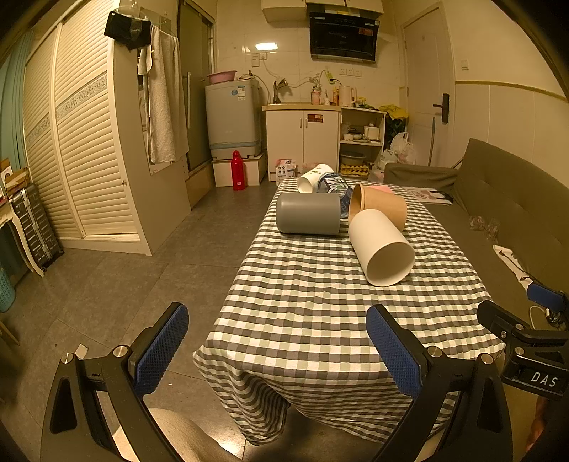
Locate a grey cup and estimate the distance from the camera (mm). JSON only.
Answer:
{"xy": [308, 213], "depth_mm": 343}

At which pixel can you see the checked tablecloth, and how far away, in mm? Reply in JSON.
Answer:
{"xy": [302, 302], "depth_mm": 247}

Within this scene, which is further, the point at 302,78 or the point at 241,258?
the point at 302,78

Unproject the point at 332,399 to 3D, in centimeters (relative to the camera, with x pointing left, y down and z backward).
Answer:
(-6.5, 18.1, -20.0)

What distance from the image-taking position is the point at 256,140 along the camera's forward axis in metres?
1.962

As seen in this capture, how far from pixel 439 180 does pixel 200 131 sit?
2032 mm

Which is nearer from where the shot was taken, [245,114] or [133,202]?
[133,202]

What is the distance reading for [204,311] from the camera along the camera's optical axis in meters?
0.871

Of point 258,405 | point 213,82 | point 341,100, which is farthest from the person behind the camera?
point 341,100

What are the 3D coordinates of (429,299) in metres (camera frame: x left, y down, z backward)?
(-0.203, 0.075, -0.231)

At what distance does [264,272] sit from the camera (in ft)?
0.980

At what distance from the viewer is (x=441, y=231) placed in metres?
0.371

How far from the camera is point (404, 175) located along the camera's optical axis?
115.0 centimetres

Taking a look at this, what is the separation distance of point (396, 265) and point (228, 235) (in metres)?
1.228

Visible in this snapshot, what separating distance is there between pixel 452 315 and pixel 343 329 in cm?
15.6

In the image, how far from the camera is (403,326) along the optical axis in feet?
0.669

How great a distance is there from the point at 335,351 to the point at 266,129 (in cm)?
226.3

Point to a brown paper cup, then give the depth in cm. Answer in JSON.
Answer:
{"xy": [379, 204], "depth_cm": 32.1}

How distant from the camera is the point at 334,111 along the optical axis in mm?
1766

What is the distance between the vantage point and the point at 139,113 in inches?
35.95

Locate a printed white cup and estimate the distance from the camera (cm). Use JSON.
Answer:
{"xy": [315, 178], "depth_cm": 48.9}
